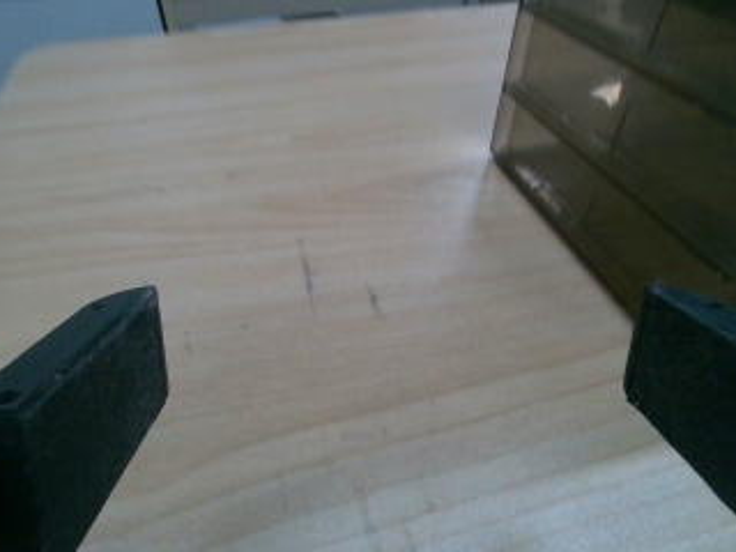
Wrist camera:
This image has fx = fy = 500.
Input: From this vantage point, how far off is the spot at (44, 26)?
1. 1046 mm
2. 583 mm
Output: 1
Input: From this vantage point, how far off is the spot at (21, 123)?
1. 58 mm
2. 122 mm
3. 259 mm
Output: 3
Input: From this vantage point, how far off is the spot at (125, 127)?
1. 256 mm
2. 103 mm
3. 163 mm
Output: 1
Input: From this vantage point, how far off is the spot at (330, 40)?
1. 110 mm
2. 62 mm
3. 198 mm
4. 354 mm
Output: 4
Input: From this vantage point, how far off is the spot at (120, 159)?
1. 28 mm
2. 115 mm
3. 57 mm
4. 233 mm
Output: 4
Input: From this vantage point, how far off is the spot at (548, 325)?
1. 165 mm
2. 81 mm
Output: 1
